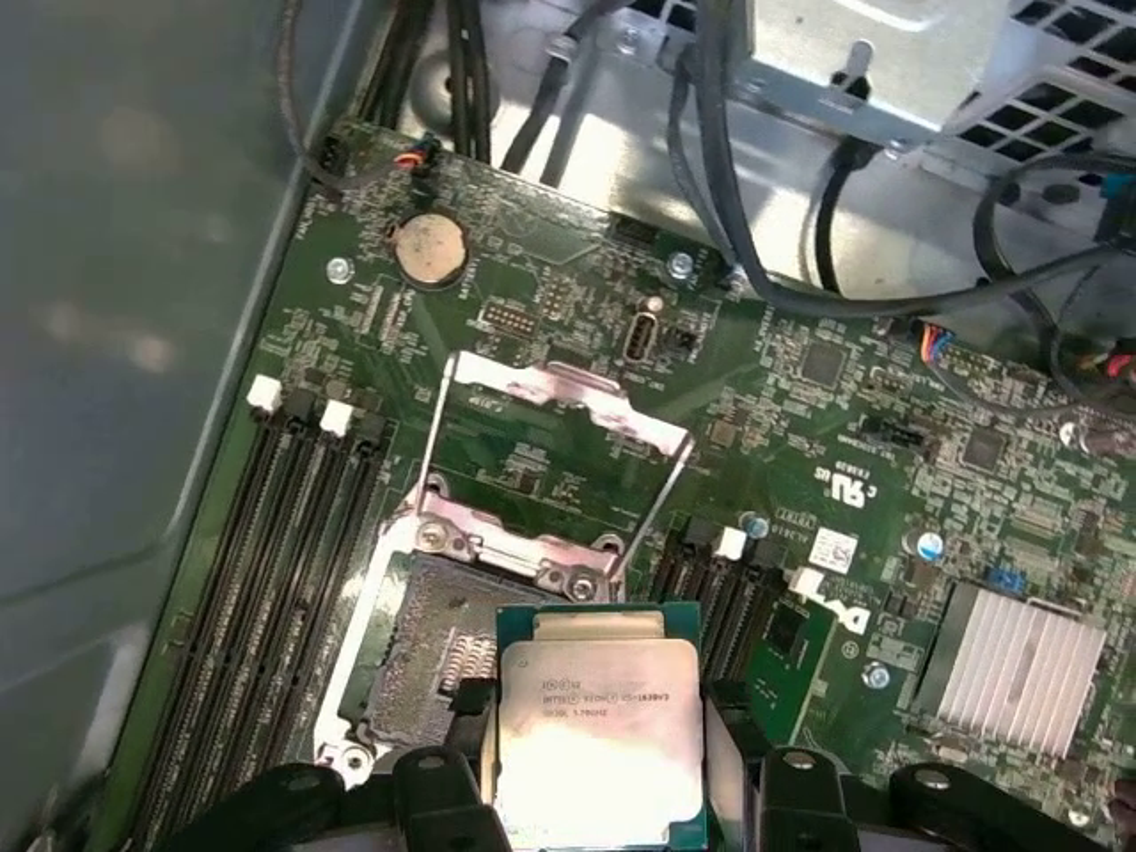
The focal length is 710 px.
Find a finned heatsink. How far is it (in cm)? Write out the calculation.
Position in the image: (1012, 666)
Opposite edges: (936, 647), (1086, 696)
Size in the image = sqrt((1086 - 936)**2 + (696 - 647)**2) = 158 px
Actual size ~ 4.7 cm
Depth = focal length * actual size / size in the image = 710 * 4.7 / 158 = 21.1 cm
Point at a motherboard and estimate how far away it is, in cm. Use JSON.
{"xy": [906, 563], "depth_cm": 21.8}
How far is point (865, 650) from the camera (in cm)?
21.7
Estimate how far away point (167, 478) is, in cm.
18.5
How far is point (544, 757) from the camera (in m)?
0.149
